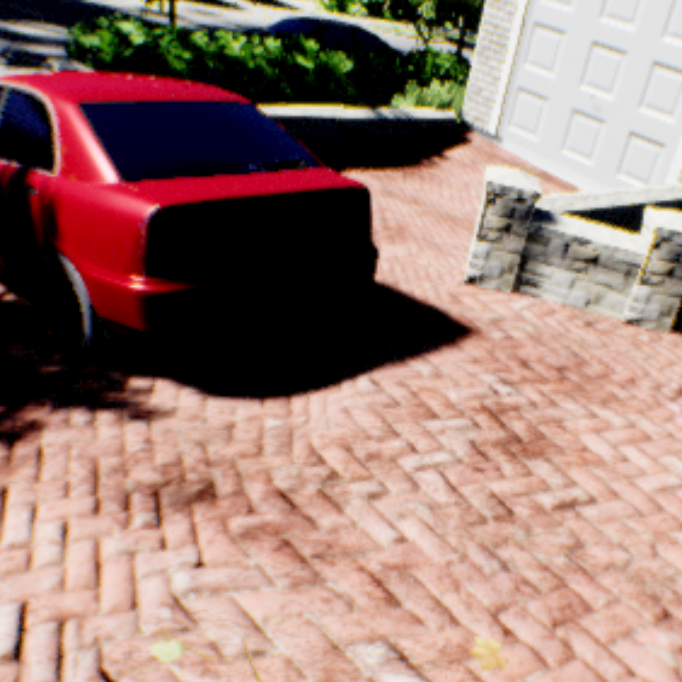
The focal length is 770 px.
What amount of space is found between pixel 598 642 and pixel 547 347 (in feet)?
9.25

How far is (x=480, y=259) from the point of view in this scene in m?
6.39

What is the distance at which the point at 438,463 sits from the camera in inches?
166

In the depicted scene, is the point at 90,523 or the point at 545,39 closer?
the point at 90,523

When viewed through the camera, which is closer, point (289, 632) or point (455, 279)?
point (289, 632)

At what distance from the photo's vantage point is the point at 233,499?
380cm

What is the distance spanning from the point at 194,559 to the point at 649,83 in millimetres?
9415

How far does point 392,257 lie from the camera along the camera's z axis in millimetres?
7426

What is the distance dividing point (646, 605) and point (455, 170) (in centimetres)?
920

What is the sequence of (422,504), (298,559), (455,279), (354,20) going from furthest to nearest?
1. (354,20)
2. (455,279)
3. (422,504)
4. (298,559)

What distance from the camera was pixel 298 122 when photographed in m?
10.9

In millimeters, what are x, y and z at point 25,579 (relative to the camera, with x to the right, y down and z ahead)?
(-1274, 993, 3337)

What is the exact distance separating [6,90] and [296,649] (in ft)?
14.7

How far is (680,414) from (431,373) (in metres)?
1.75

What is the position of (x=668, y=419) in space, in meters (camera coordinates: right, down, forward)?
(2.23, 0.54, 4.97)

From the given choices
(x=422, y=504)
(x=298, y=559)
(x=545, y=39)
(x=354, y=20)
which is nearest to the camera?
(x=298, y=559)

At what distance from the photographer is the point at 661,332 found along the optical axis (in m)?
6.18

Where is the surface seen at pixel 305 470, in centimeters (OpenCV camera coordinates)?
(-16, 68, 404)

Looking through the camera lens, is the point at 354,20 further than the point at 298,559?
Yes

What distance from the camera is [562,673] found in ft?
10.00

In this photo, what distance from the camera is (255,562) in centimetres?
343

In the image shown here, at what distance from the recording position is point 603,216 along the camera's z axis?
7198mm

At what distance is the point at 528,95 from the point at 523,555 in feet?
31.9
